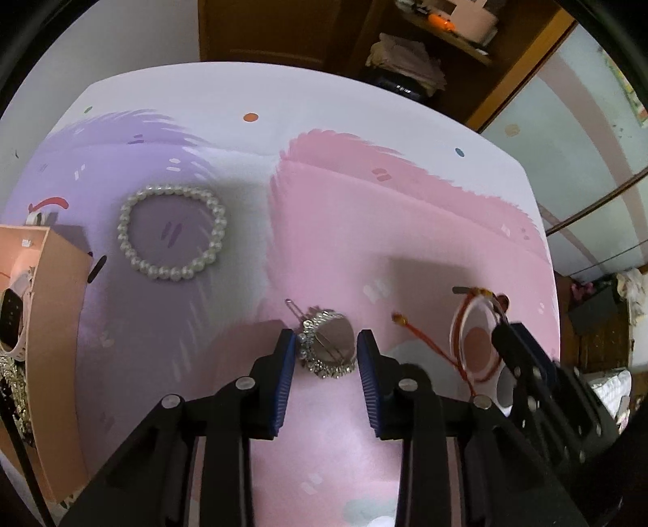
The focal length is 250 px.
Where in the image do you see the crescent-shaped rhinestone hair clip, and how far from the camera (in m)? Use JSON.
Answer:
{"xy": [326, 352], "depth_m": 0.132}

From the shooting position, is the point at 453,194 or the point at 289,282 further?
the point at 453,194

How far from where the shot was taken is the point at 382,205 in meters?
0.17

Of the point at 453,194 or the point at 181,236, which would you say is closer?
the point at 181,236

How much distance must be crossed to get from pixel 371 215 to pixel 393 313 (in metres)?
0.07

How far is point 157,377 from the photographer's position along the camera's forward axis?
0.351 ft

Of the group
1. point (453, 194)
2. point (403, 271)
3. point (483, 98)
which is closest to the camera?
point (403, 271)

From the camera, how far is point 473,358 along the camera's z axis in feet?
0.50

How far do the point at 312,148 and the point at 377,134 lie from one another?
0.07 m

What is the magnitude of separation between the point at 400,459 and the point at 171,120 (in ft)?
1.02

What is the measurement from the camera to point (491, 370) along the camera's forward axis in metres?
0.15

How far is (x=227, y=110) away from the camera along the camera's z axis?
16.8 cm

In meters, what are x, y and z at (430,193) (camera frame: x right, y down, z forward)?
(0.089, -0.068, 0.185)

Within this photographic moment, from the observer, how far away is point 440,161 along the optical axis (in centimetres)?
20.2

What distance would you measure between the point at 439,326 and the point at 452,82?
37.90 inches

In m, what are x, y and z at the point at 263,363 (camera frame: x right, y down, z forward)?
(-0.024, 0.036, 0.096)

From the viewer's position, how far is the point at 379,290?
149 millimetres

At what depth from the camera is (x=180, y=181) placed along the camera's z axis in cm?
14.2
